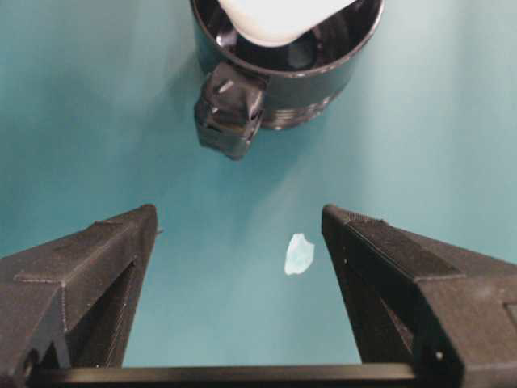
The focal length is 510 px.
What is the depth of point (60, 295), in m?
0.093
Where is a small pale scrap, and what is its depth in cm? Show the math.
Location: (300, 250)
Endpoints: (297, 274), (302, 233)
Size in the image = √((302 - 297)² + (274 - 233)²) = 41 px
Actual size ≈ 1.9 cm
Distance = focal length × actual size / size in the image = 510 × 1.9 / 41 = 23.6 cm
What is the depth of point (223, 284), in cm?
23.0
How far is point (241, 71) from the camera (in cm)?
17.9
